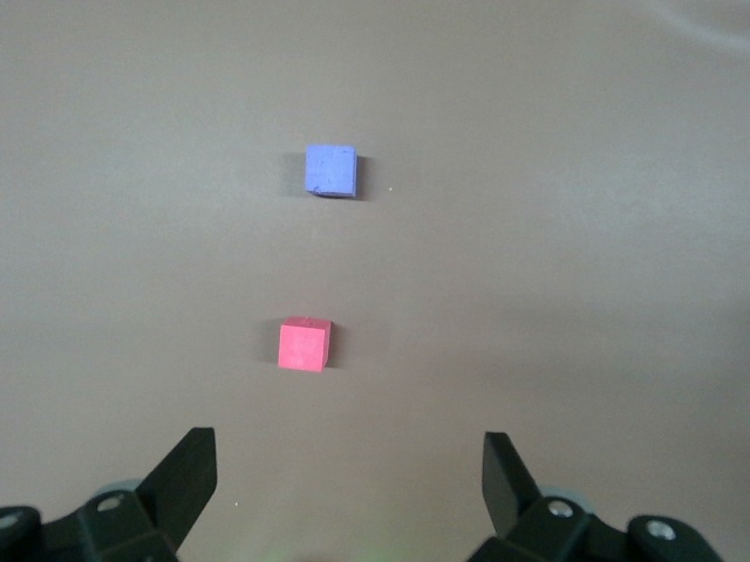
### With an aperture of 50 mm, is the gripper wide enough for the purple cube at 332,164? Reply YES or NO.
NO.

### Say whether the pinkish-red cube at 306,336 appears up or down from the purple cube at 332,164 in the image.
Down.

